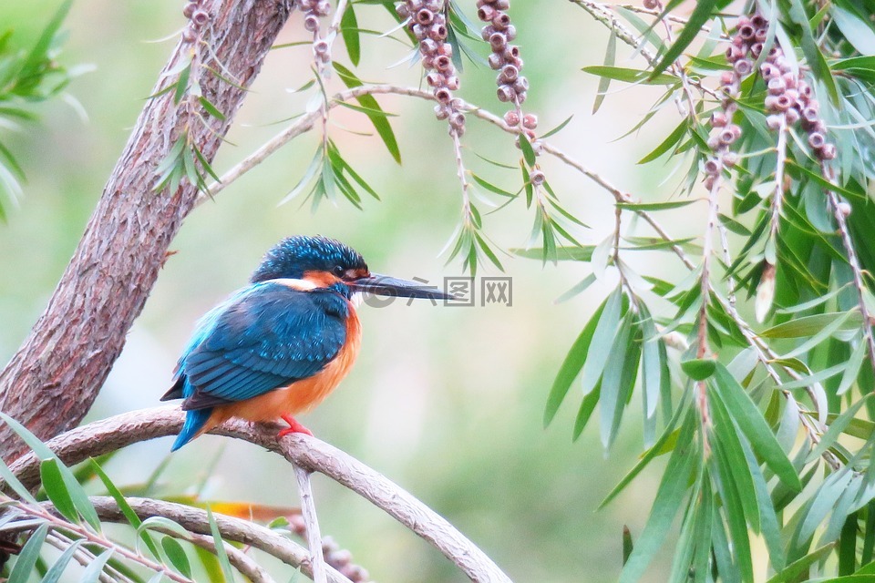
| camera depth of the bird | 49.6 centimeters. |
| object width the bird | 5.5 centimeters. |
